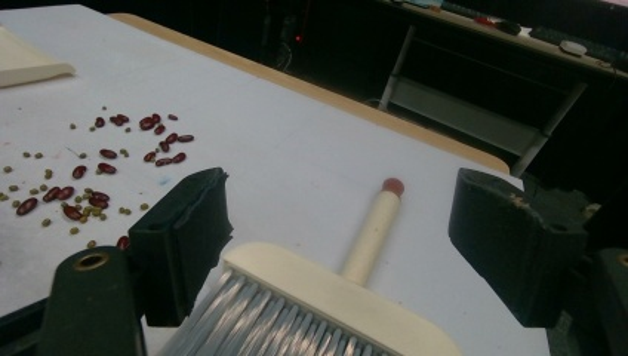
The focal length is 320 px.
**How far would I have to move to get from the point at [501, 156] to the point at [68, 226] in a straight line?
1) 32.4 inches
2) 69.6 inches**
2

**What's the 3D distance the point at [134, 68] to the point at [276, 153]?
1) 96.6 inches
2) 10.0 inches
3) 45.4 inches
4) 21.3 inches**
2

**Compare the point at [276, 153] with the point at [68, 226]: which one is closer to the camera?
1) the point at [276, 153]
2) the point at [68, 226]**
2

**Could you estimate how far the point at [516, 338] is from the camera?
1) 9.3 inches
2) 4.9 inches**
1

